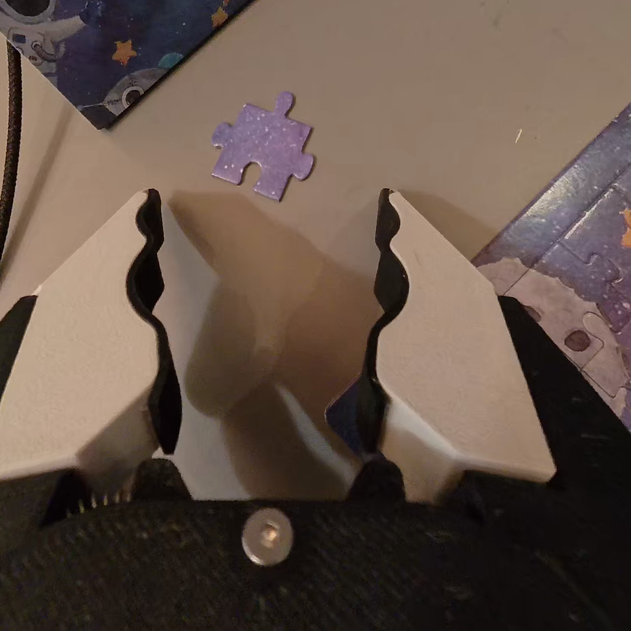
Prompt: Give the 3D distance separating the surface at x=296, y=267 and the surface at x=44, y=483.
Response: 100mm.

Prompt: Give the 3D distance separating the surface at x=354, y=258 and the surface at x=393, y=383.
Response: 77mm.

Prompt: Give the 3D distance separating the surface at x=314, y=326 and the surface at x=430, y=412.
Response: 76mm.

